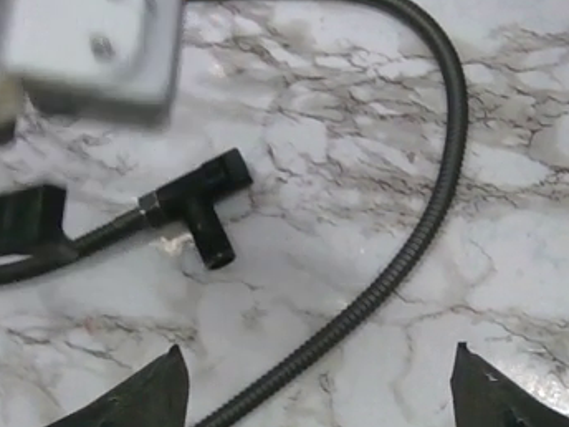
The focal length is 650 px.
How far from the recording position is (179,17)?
0.649 feet

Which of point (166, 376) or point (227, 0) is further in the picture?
point (227, 0)

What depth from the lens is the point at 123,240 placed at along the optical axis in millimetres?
434

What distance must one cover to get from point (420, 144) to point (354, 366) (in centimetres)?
14.7

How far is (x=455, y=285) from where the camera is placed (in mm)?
385

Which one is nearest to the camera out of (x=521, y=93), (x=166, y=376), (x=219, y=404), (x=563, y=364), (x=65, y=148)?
(x=166, y=376)

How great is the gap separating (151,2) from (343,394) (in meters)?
0.257

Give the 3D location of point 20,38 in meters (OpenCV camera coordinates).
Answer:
(-0.070, -0.046, 0.185)

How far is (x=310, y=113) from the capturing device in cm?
43.9

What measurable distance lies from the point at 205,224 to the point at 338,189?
0.086m

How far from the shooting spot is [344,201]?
1.362 feet

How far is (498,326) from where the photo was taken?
14.66 inches

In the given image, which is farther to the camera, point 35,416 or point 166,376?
point 35,416

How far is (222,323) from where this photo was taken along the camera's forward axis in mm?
404

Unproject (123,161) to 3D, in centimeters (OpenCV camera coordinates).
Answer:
(-10.7, -3.4, 45.3)

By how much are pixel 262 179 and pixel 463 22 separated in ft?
0.562

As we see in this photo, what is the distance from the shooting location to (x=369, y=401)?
0.372 m

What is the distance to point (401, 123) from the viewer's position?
1.395ft

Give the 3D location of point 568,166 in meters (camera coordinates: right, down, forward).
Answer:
(0.177, -0.030, 0.396)

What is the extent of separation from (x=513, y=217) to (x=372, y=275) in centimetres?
9.4

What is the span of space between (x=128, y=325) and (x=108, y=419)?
1.054 ft

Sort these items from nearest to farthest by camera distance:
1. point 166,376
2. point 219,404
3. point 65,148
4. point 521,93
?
point 166,376
point 219,404
point 521,93
point 65,148

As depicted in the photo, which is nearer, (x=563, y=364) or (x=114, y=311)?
(x=563, y=364)
